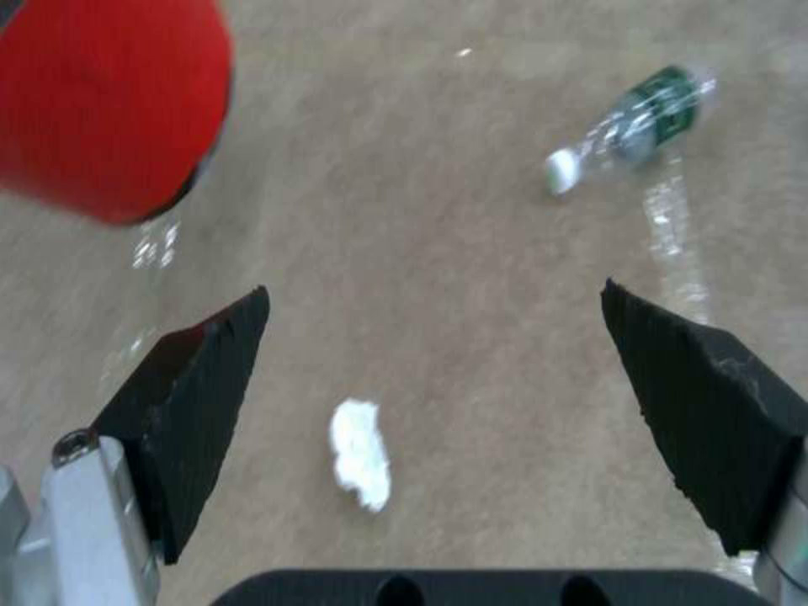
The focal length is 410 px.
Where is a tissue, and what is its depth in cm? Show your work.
Location: (360, 454)
Opposite edges: (333, 460), (386, 451)
Size in pixels = √((386 − 333)² + (460 − 451)²) = 54 px
Physical size ≈ 4.4 cm
Depth = focal length × physical size / size in pixels = 410 × 4.4 / 54 = 33.4 cm
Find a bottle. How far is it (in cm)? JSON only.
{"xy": [631, 126], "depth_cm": 39.9}
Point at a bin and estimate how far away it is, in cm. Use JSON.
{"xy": [109, 101], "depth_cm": 21.0}
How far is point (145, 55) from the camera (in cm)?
22.1
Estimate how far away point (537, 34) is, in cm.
50.5
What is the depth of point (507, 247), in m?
0.411
